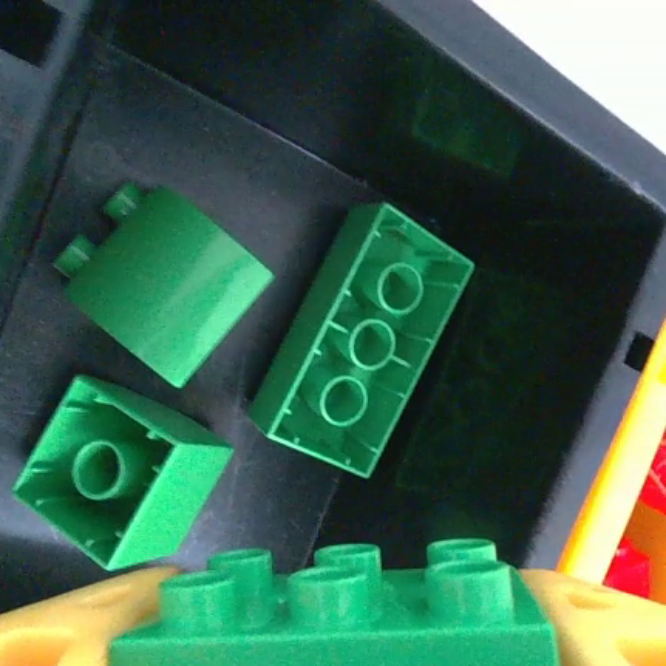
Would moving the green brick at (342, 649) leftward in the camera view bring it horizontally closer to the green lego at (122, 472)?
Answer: Yes.
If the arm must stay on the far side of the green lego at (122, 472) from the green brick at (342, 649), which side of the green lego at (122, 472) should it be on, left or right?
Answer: Left.
